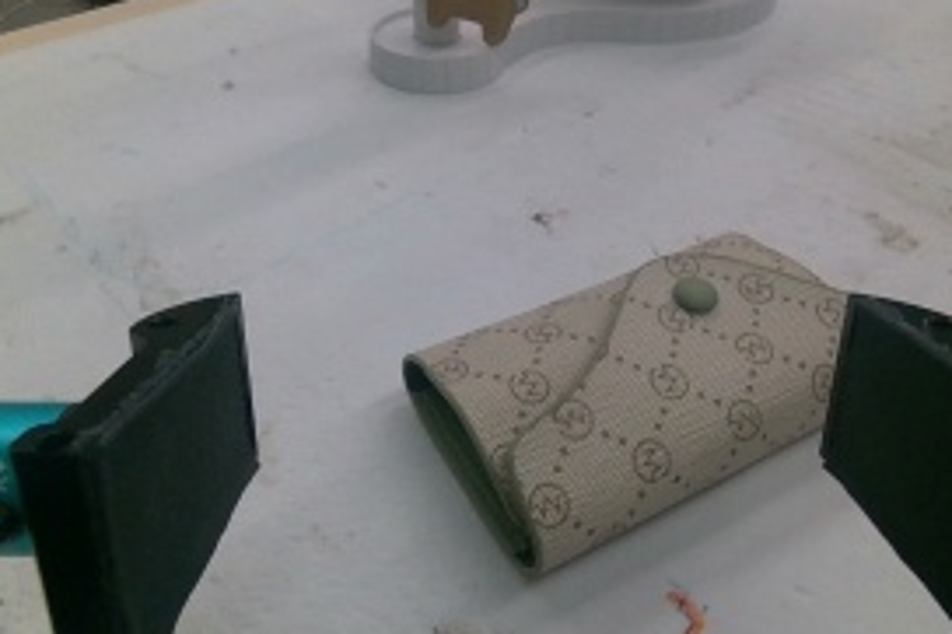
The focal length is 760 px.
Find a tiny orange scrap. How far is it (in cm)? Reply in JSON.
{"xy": [687, 604], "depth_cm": 15.8}
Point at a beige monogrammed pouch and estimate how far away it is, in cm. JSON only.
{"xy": [610, 401], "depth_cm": 15.8}
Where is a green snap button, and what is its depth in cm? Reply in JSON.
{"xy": [698, 295], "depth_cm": 17.8}
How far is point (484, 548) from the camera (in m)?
0.167
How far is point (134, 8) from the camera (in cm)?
38.2
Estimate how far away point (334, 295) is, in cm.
22.6
